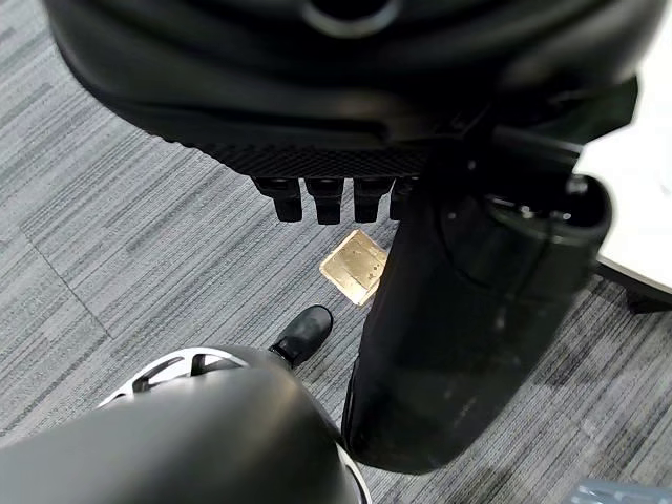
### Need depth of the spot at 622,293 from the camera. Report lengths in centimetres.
59.9 cm.

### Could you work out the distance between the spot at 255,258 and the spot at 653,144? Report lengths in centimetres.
55.8 cm.

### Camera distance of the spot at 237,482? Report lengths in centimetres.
7.1 cm.

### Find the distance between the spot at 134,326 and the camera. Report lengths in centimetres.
58.1 cm.

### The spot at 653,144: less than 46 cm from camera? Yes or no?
Yes.

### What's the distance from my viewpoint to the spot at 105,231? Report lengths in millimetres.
617 mm.

